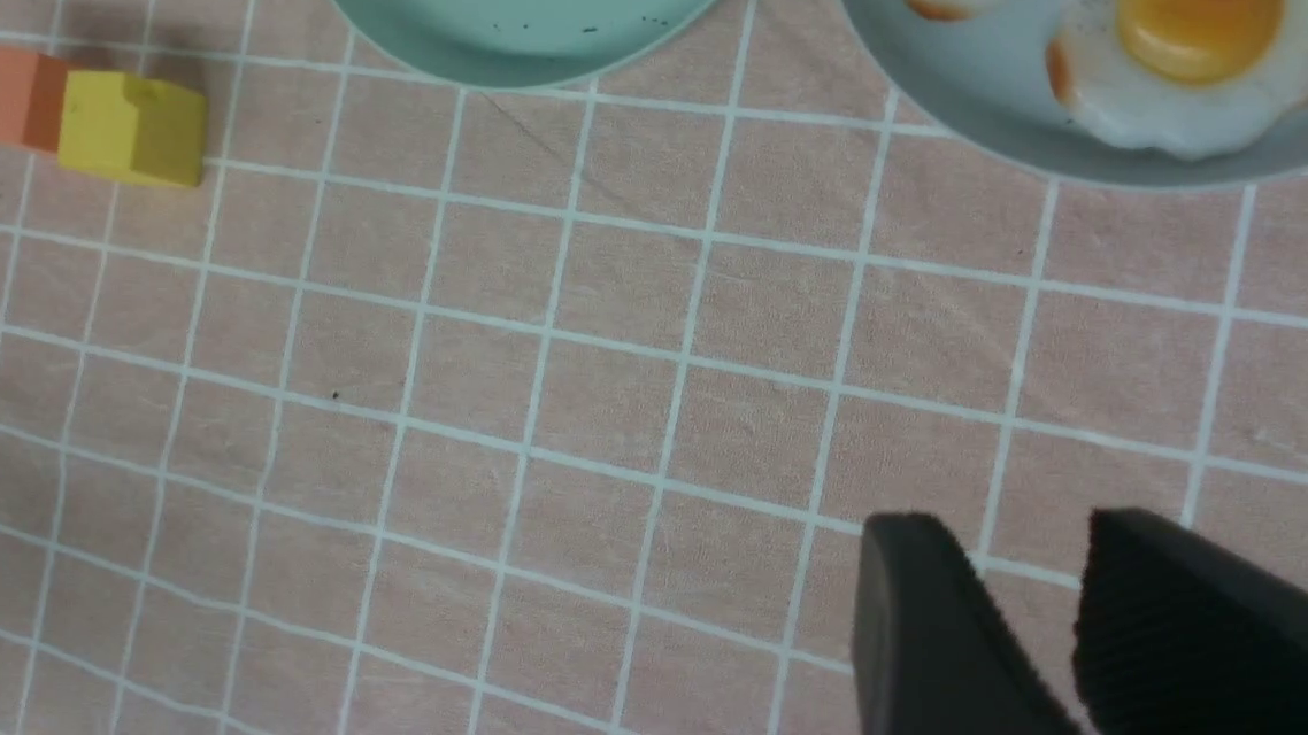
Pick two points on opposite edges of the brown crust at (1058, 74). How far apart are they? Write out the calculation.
True size ≈ 1.9 cm
Edges: (1051, 40), (1066, 106)
Apparent size = √((1066 - 1051)² + (106 - 40)²) = 68 px
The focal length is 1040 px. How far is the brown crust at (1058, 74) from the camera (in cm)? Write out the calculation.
Depth = focal length · true size / apparent size = 1040 · 1.9 / 68 = 29.1 cm
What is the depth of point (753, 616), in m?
0.318
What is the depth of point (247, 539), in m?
0.384
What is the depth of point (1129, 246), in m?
0.287
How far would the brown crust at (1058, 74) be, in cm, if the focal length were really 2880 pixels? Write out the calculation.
Depth = focal length · true size / apparent size = 2880 · 1.9 / 68 = 80.5 cm
